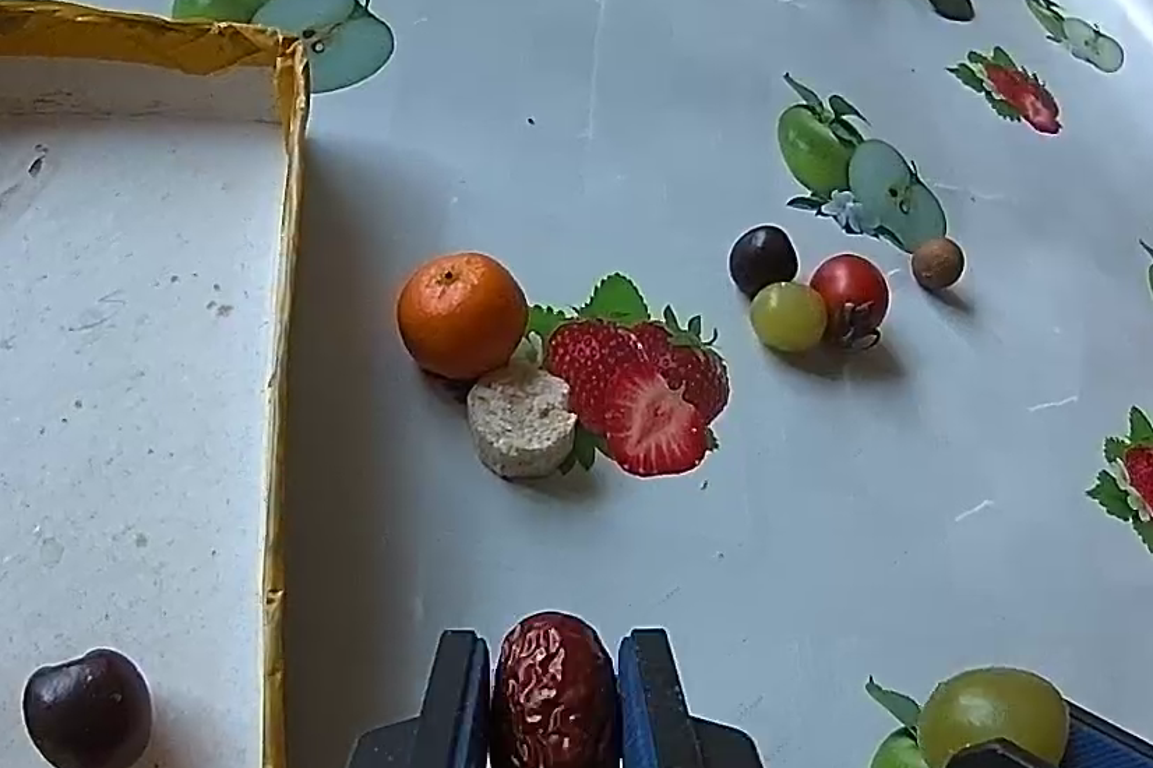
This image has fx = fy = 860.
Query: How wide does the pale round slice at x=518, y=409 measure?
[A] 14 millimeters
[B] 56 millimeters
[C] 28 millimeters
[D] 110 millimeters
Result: C
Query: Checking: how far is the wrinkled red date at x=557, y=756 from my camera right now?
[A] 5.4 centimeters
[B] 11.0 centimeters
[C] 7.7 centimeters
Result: B
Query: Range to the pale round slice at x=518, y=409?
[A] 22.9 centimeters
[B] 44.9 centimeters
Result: A
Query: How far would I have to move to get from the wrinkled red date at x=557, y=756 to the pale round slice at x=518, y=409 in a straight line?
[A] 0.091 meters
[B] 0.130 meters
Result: B
